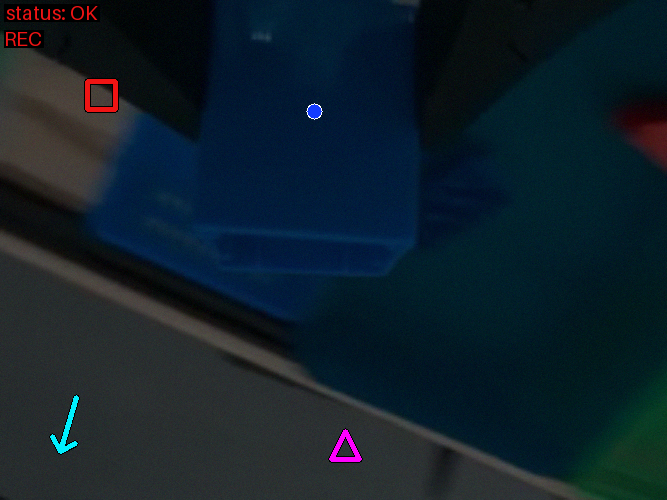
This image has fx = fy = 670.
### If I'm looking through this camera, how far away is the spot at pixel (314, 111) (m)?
0.09 metres or so.

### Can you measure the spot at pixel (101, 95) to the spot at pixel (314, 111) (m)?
I get 0.29 metres.

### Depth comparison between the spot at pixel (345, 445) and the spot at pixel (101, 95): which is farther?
The spot at pixel (345, 445), it's more distant.

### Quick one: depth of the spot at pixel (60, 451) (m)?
Around 1.65 metres.

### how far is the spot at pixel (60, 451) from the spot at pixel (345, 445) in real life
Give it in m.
0.68 metres

